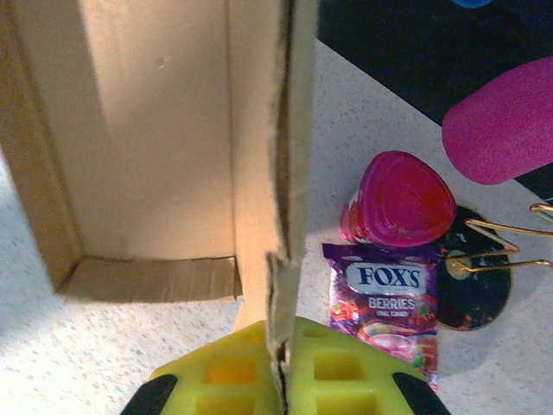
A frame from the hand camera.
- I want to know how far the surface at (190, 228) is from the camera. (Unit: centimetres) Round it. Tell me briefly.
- 32 cm.
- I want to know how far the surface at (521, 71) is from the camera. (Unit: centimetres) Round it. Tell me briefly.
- 24 cm.
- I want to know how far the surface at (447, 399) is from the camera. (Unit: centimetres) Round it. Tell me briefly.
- 39 cm.
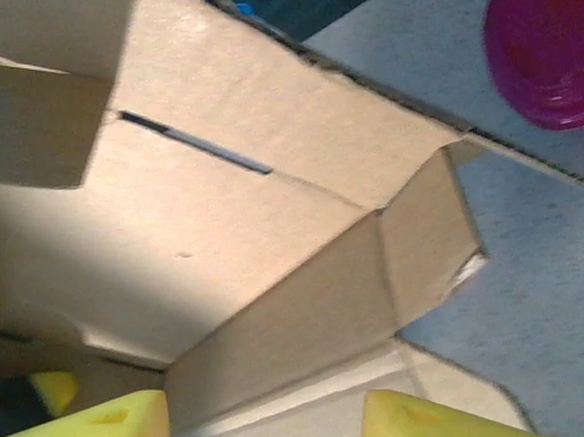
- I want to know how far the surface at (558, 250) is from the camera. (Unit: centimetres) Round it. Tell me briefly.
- 35 cm.
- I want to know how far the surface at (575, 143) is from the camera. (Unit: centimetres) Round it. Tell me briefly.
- 35 cm.
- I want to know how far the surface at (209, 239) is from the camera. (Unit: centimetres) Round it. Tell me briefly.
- 23 cm.
